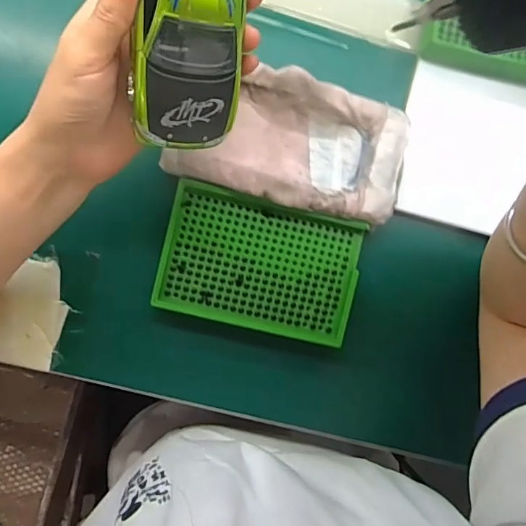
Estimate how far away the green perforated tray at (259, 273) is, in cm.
33.6
